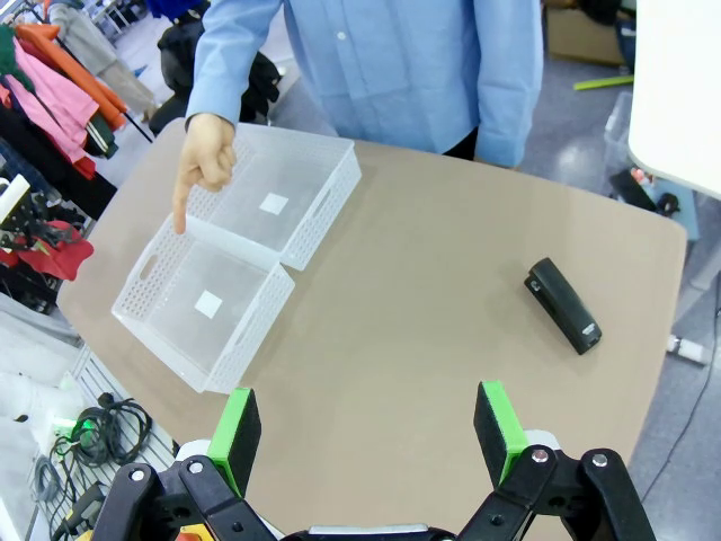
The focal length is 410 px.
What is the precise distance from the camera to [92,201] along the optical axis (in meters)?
1.75

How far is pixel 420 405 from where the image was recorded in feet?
1.56

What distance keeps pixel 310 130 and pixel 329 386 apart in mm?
1931

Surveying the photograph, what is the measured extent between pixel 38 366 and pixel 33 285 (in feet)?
2.67

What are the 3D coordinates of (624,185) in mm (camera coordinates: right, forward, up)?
(738, 961, 258)

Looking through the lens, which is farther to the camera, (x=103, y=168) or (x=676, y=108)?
(x=103, y=168)

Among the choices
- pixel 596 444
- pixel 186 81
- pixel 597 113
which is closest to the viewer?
pixel 596 444

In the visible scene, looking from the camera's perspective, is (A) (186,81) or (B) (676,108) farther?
(A) (186,81)

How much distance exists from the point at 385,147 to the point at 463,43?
0.733 ft

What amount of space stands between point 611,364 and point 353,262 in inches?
14.89

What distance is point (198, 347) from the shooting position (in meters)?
0.62

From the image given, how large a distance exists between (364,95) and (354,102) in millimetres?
28

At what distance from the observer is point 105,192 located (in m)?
1.80

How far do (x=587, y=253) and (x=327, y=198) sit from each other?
37.4 centimetres

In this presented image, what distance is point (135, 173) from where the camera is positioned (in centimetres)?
95.2

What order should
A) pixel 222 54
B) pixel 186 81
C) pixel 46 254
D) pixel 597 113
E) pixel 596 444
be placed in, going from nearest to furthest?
1. pixel 596 444
2. pixel 222 54
3. pixel 46 254
4. pixel 597 113
5. pixel 186 81

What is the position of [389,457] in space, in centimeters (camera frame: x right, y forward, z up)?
(3.4, 45.8, -21.5)

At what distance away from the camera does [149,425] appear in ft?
2.48

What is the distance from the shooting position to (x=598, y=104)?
5.329 feet

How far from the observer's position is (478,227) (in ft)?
1.81

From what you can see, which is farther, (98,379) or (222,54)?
(98,379)

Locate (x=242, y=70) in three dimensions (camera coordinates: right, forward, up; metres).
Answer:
(-0.176, 0.540, 0.309)

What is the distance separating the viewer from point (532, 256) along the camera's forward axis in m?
0.51
